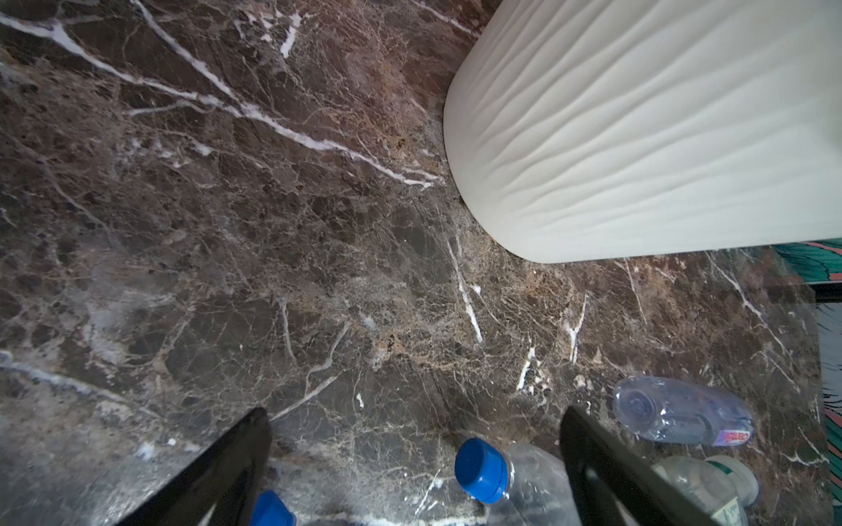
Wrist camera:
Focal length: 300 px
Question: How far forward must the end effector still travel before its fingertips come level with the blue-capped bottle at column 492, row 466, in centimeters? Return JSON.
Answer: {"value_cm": 4.9}

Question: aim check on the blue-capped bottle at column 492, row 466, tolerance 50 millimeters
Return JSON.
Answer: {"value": false}

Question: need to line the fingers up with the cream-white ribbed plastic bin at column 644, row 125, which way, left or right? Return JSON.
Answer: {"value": "right"}

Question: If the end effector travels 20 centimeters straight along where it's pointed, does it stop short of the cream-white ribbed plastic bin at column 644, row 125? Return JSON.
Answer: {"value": false}

